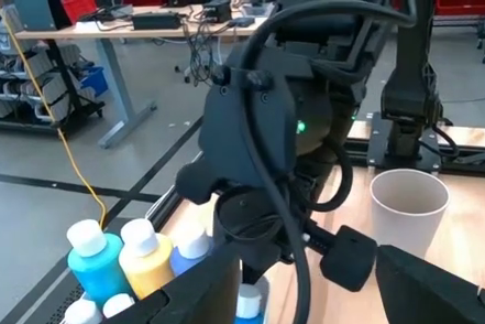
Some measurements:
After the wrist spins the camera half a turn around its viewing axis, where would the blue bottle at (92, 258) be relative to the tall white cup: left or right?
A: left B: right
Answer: B: right
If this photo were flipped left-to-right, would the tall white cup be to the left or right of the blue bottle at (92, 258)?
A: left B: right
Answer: A: left
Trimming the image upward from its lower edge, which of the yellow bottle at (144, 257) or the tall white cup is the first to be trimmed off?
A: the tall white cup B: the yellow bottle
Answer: B: the yellow bottle
